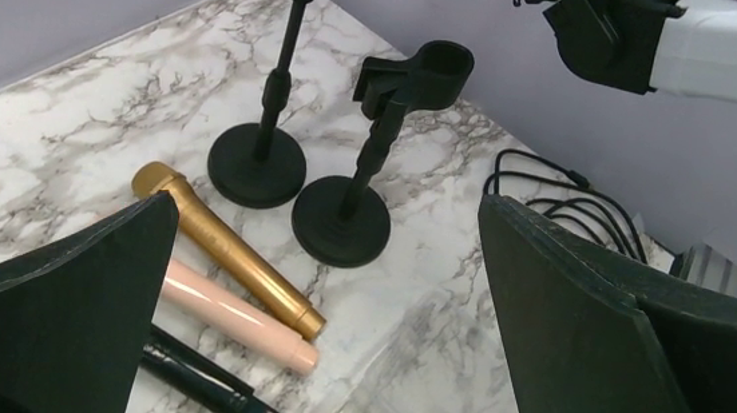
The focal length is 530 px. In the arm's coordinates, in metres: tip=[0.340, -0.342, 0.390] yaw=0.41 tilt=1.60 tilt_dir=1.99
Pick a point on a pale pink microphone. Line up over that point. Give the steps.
Pale pink microphone: pixel (225, 312)
Going straight down, the gripper lands: below the picture
Offset right in the picture ≈ -0.020 m
Offset up in the picture ≈ 0.111 m
Picture right, in the arm's axes = (cos(yaw), sin(yaw)) = (cos(0.41), sin(0.41)) = (0.917, 0.399)
Picture up, in the arm's axes = (-sin(yaw), cos(yaw)) = (-0.399, 0.917)
Move = offset right × picture right + offset up × picture up = -0.020 × (0.917, 0.399) + 0.111 × (-0.399, 0.917) = (-0.063, 0.094) m
Goal = tip + move = (0.340, -0.342) + (-0.063, 0.094) = (0.277, -0.248) m
Distance to move = √((-0.063)² + 0.094²) = 0.113 m
Lined up already (within 0.02 m)? 0.113 ≥ 0.02, so no
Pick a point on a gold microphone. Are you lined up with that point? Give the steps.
Gold microphone: pixel (202, 225)
Going straight down, the gripper lands: below the picture
Offset right in the picture ≈ -0.055 m
Offset up in the picture ≈ 0.191 m
Picture right, in the arm's axes = (cos(yaw), sin(yaw)) = (cos(0.41), sin(0.41)) = (0.917, 0.399)
Picture up, in the arm's axes = (-sin(yaw), cos(yaw)) = (-0.399, 0.917)
Move = offset right × picture right + offset up × picture up = -0.055 × (0.917, 0.399) + 0.191 × (-0.399, 0.917) = (-0.127, 0.153) m
Goal = tip + move = (0.340, -0.342) + (-0.127, 0.153) = (0.213, -0.189) m
Distance to move = √((-0.127)² + 0.153²) = 0.199 m
Lined up (within 0.02 m)? 0.199 ≥ 0.02, so no
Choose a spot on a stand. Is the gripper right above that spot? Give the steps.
Stand: pixel (341, 221)
Going straight down, the gripper lands: below the picture
Offset right in the picture ≈ 0.085 m
Offset up in the picture ≈ 0.227 m
Picture right, in the arm's axes = (cos(yaw), sin(yaw)) = (cos(0.41), sin(0.41)) = (0.917, 0.399)
Picture up, in the arm's axes = (-sin(yaw), cos(yaw)) = (-0.399, 0.917)
Move = offset right × picture right + offset up × picture up = 0.085 × (0.917, 0.399) + 0.227 × (-0.399, 0.917) = (-0.013, 0.242) m
Goal = tip + move = (0.340, -0.342) + (-0.013, 0.242) = (0.327, -0.100) m
Distance to move = √((-0.013)² + 0.242²) = 0.242 m
Lined up (within 0.02 m)? 0.242 ≥ 0.02, so no
